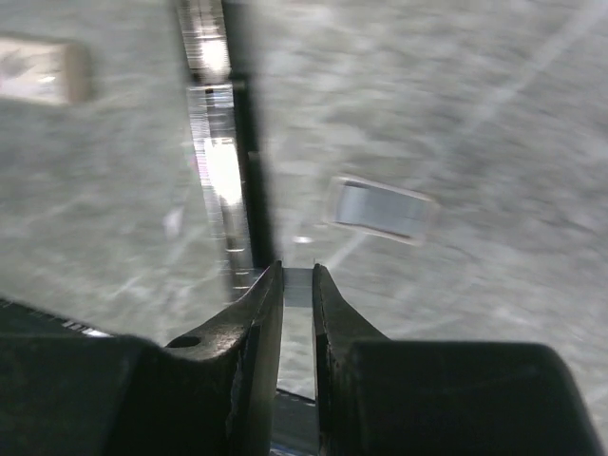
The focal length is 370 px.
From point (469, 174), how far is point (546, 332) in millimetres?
130

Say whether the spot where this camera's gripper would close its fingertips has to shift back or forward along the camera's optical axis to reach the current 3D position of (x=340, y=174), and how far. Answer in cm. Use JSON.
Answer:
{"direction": "forward", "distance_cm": 7.7}

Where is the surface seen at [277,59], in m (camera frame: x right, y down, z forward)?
(-0.018, -0.091, 0.204)

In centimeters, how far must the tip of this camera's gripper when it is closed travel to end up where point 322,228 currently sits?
9.5

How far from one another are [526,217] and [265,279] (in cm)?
18.0

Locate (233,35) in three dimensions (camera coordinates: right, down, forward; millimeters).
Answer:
(-42, -103, 202)

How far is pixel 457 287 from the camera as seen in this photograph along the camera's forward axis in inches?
9.81

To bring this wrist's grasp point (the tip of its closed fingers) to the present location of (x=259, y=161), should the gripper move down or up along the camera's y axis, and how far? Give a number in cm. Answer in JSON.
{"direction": "up", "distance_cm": 5.8}

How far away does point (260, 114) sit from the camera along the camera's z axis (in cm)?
21.7

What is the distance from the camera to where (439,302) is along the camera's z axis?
0.255 meters

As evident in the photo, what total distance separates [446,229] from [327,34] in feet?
0.438

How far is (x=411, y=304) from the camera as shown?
10.16 inches

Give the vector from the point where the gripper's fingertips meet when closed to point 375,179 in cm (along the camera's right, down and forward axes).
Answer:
(4.4, -4.7, 7.6)

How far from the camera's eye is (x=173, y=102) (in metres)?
0.219

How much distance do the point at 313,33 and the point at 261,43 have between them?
1.11 inches

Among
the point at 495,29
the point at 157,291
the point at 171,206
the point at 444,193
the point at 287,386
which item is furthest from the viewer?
the point at 287,386

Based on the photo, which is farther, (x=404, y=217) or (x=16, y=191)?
(x=16, y=191)

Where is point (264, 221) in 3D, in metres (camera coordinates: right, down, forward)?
(-0.030, -0.003, 0.244)

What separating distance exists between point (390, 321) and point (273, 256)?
95mm

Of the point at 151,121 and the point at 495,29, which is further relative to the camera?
the point at 151,121

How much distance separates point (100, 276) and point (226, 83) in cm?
17.3

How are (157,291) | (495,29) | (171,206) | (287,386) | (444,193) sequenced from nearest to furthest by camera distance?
1. (495,29)
2. (444,193)
3. (171,206)
4. (157,291)
5. (287,386)

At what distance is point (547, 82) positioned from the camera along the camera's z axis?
19.6 cm

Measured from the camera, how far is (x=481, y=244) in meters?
0.236

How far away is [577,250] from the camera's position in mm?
231

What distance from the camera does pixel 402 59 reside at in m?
0.198

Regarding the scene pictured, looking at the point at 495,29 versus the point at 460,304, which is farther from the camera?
the point at 460,304
